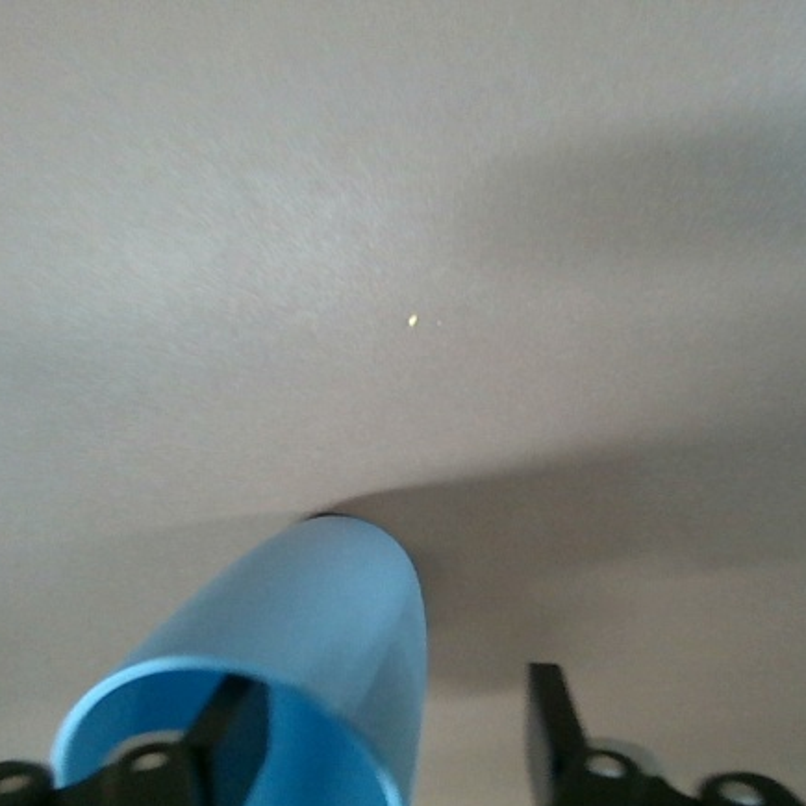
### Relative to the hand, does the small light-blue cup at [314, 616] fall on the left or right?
Left

